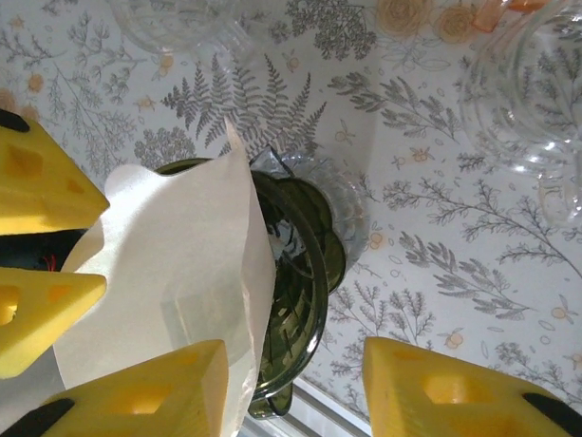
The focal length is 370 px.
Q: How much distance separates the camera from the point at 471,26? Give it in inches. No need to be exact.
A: 10 in.
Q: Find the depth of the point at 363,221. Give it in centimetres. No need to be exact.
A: 30 cm.
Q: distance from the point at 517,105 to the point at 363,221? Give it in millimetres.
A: 139 mm.
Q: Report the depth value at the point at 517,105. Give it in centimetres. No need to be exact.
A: 26 cm.
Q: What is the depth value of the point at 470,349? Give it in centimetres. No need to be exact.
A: 29 cm.
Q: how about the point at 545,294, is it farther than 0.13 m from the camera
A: Yes.
